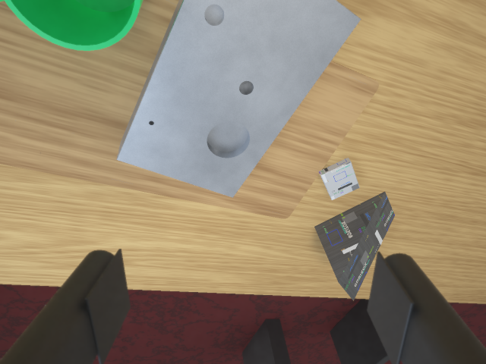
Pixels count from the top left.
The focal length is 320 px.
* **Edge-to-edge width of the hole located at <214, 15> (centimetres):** 1.5 cm
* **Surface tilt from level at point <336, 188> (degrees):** 0 degrees
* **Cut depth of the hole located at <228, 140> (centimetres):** 1.1 cm
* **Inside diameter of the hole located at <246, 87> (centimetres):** 1.3 cm
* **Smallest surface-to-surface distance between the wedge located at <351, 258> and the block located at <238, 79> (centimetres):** 16.0 cm
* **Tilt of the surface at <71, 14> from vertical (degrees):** 0 degrees
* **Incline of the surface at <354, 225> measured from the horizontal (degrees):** 90 degrees
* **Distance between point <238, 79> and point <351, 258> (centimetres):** 27.0 cm
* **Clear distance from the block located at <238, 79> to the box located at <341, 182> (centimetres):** 9.4 cm
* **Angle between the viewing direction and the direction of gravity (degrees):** 41 degrees
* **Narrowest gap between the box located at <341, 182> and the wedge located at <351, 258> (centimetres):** 4.3 cm
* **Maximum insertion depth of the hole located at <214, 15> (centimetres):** 0.7 cm
